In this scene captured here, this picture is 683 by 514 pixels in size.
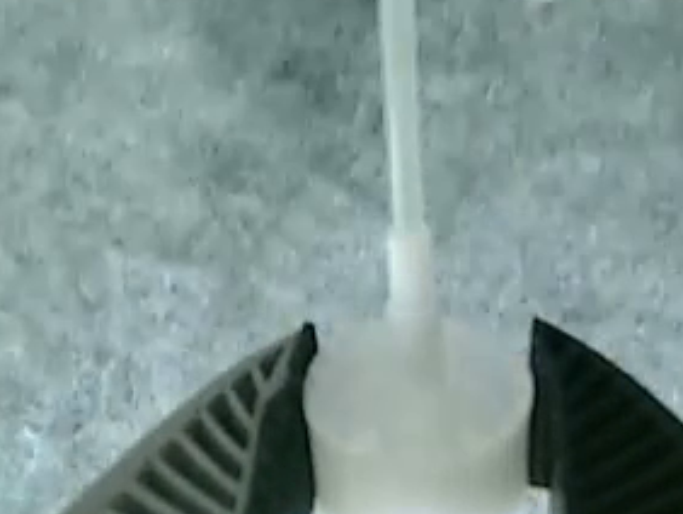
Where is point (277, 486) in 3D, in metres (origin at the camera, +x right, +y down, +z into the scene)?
(-0.006, 0.023, 0.112)

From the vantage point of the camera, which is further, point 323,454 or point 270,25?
point 270,25

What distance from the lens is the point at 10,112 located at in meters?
0.18

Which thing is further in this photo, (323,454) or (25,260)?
(25,260)

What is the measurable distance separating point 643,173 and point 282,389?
7.9 cm

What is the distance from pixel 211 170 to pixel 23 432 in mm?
63

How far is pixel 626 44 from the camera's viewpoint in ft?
0.53

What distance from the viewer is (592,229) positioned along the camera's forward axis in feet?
0.57

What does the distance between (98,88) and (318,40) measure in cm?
3.6

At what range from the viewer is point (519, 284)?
18.1 centimetres

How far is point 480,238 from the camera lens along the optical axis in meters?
0.18

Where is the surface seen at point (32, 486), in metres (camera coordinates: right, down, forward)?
(-0.056, 0.042, 0.210)

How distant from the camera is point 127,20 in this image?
170 millimetres

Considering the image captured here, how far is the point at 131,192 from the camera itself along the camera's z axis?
7.19 inches

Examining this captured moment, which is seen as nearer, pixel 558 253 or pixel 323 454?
pixel 323 454

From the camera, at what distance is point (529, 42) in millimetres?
163

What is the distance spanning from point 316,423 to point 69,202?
0.264 ft

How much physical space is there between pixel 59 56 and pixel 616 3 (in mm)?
85

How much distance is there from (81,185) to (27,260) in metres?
0.02

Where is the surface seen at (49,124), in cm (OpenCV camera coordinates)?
(-4.6, -2.1, 17.9)

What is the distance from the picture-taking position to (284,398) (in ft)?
0.39
